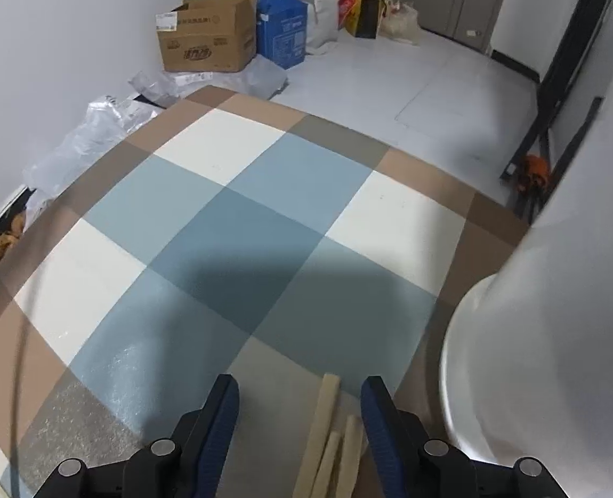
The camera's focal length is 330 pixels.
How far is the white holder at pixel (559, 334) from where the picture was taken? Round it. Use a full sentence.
The depth at the white holder at pixel (559, 334) is 6 cm.
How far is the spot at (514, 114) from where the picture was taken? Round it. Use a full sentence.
The depth at the spot at (514, 114) is 117 cm.
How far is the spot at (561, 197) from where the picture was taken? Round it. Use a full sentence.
The depth at the spot at (561, 197) is 7 cm.
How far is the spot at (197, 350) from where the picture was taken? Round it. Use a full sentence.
The depth at the spot at (197, 350) is 13 cm.
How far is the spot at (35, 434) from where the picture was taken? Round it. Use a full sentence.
The depth at the spot at (35, 434) is 9 cm.
